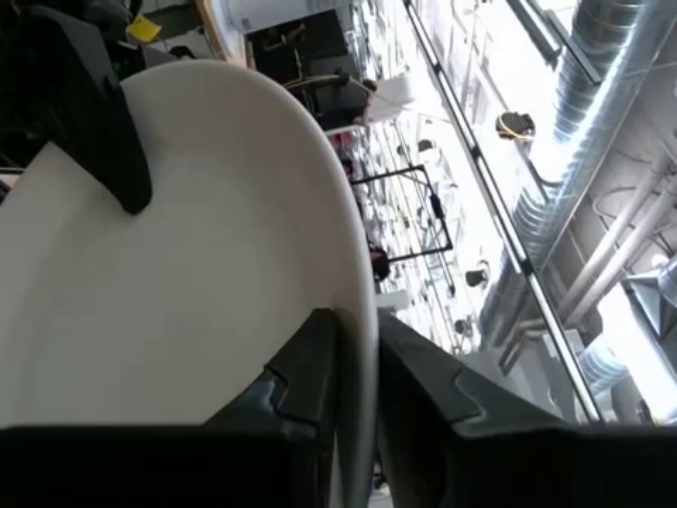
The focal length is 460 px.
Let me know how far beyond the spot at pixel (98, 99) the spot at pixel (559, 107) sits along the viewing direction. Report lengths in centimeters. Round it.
333 cm, approximately.
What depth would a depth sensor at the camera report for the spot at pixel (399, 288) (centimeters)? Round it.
Around 469 cm.
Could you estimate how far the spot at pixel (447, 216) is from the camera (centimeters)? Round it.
Looks like 473 cm.
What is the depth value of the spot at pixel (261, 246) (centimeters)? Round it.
Roughly 16 cm from the viewpoint.
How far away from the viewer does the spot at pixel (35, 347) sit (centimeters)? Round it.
It's roughly 19 cm from the lens.
